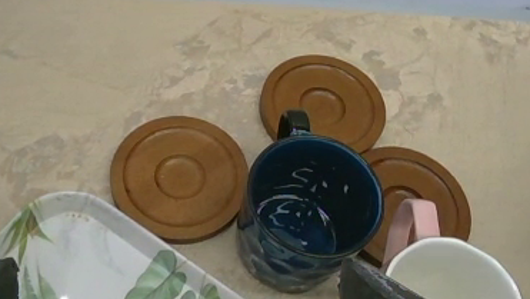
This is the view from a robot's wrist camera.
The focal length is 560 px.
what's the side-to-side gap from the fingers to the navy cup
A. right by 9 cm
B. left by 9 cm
A. right by 9 cm
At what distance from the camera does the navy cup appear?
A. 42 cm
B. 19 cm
A. 42 cm
